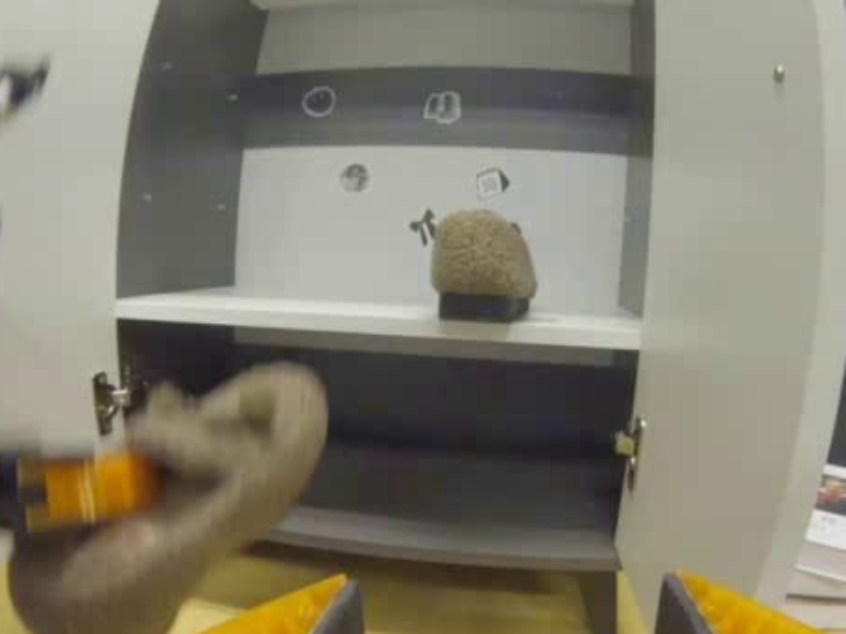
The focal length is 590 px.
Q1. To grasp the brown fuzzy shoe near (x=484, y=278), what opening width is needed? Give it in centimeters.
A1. About 7.1 centimeters, judging by the image.

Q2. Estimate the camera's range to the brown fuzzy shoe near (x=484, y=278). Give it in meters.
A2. Looks like 0.398 meters.

